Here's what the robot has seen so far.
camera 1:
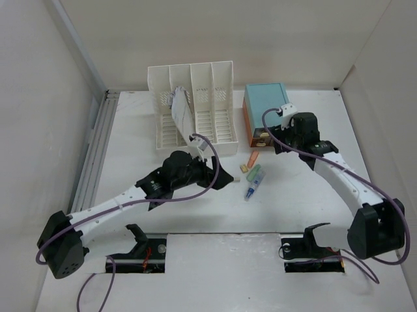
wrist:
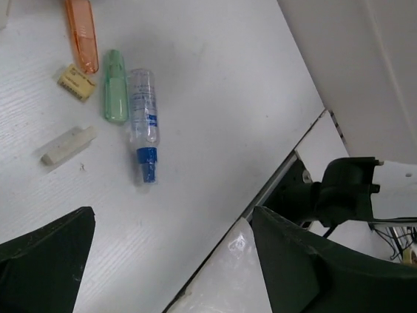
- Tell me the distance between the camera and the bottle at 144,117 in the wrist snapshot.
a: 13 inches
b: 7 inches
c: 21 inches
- a: 13 inches
